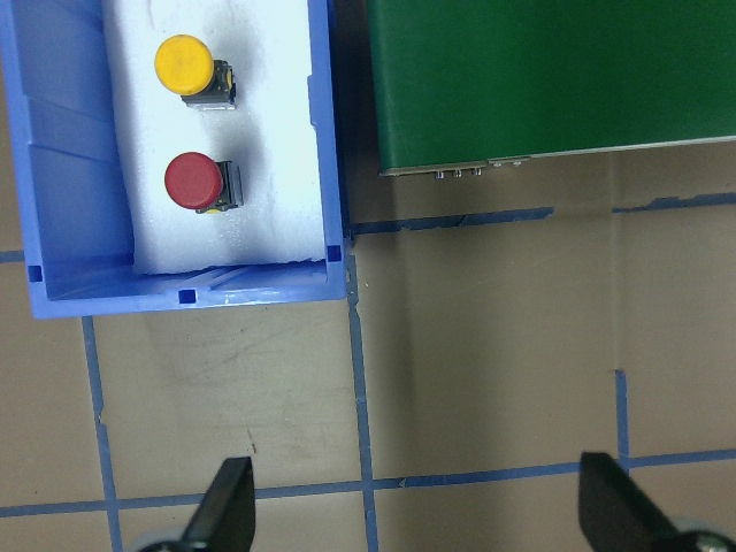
If I rotate the picture 270 degrees clockwise, is the gripper below or above the red button seen at x=192, y=178? -> Above.
If the red button seen at x=192, y=178 slid sideways at a constant speed, which way, right or left, would get it out of the photo sooner? -> Left.
Scanning the photo from top to bottom, do you reach the red button seen at x=192, y=178 before the foam seen at x=259, y=35? -> No.
